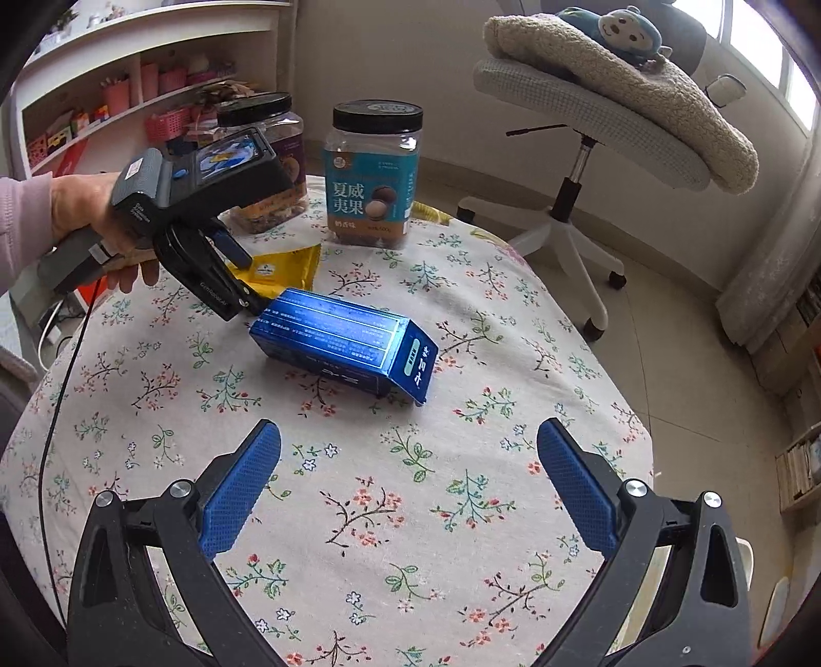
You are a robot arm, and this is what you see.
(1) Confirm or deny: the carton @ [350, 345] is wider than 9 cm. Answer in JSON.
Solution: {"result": false}
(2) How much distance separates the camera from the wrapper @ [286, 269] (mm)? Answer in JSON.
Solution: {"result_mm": 289}
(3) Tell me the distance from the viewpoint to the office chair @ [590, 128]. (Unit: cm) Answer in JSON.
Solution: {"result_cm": 36.5}
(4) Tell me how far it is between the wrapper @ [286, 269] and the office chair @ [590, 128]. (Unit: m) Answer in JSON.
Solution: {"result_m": 0.496}
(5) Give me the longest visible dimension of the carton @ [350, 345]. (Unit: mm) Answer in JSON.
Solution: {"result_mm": 140}
